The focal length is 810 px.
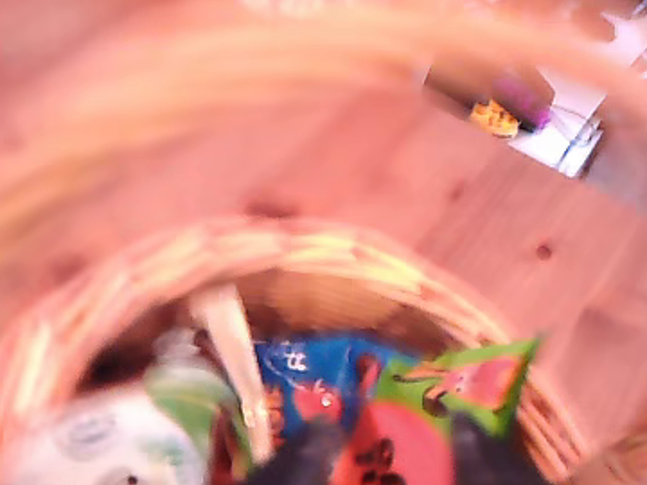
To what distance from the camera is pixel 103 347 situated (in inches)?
9.62

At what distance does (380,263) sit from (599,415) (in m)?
0.172

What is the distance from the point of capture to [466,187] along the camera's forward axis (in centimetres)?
47.6

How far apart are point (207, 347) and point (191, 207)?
18.1cm

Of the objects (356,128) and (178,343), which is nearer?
(178,343)

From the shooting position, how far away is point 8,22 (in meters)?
0.511

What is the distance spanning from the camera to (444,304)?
0.888 feet

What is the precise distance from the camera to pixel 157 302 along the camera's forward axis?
0.848 feet

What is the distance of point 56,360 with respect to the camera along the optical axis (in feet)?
0.763

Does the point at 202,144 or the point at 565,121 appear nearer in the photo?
the point at 202,144

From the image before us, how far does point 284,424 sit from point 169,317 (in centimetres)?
5.1

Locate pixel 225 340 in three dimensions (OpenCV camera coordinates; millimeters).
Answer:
(-31, 32, 262)

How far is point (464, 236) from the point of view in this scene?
1.477 ft

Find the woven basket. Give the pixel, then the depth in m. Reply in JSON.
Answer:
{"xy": [311, 270], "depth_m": 0.277}

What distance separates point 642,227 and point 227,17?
0.983 ft

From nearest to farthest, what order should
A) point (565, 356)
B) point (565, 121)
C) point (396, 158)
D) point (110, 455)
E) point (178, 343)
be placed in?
point (110, 455), point (178, 343), point (565, 356), point (396, 158), point (565, 121)

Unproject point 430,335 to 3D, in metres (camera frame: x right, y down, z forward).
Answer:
(0.037, 0.032, 0.277)

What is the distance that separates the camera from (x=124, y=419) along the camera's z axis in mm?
202
